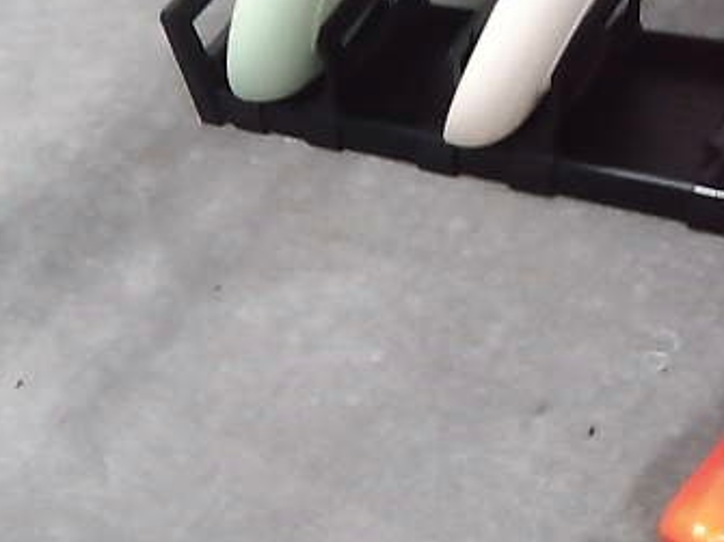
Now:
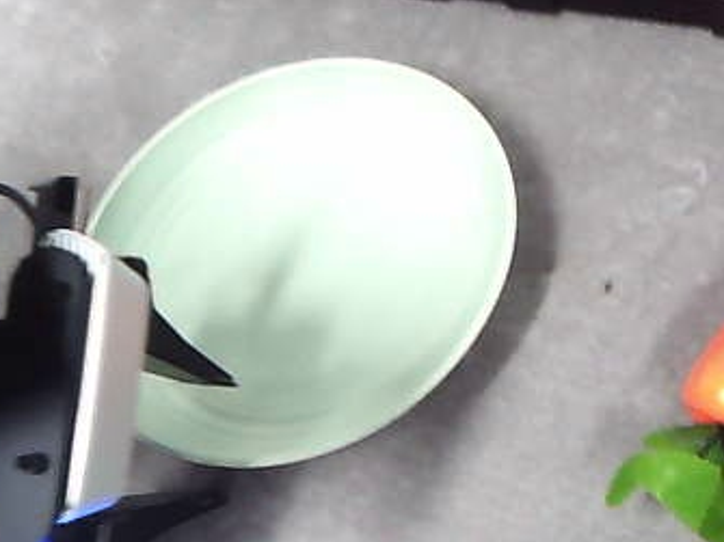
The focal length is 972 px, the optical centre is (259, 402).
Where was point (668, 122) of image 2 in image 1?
[647, 295]
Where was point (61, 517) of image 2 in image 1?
moved
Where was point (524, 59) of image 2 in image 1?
[522, 231]
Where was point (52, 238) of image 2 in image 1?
moved
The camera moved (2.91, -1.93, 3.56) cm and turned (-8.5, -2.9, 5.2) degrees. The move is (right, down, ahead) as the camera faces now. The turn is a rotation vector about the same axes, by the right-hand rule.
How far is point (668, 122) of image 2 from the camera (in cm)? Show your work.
Match in image 1: (647, 295)
Lens distortion: small
With the camera's turn undone = (647, 295) rotated by (8.5, 2.9, -5.2) degrees = (700, 102)
Parallax in x = 700 - 668 = 32 px
Pixels from centre = 700 - 259 = 441 px
Depth = (focal length * move right - pixels from centre * move ahead) / parallax = (972 * 2.91 - 441 * 3.56) / 32 = (2828.52 - 1569.96) / 32 = 1258.56 / 32 = 39.3 cm
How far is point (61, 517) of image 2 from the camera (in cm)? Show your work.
Match in image 1: it moved, so can't triangulate
Depth by eye ~ 25.3 cm
